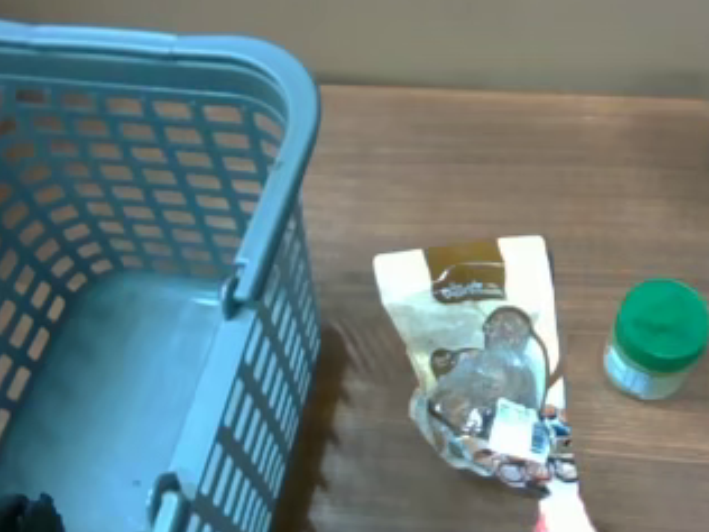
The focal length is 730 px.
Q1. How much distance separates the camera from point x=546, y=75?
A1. 756 millimeters

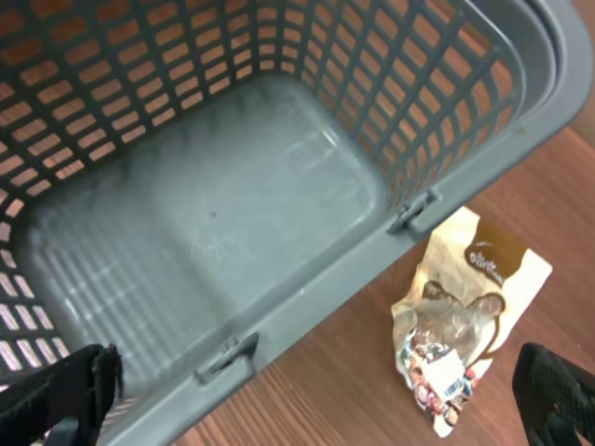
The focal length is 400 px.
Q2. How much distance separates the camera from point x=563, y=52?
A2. 214 millimeters

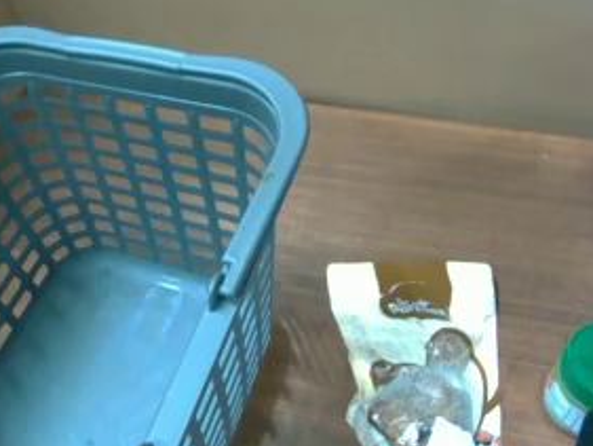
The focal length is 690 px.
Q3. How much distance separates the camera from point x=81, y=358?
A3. 611 millimeters

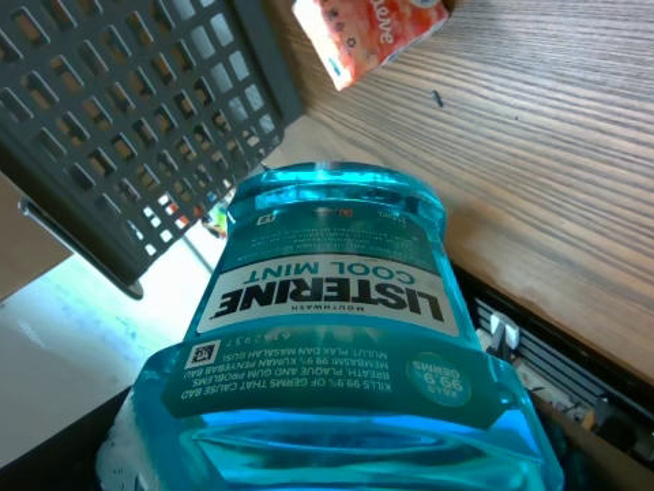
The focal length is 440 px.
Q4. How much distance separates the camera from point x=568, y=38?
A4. 202 millimeters

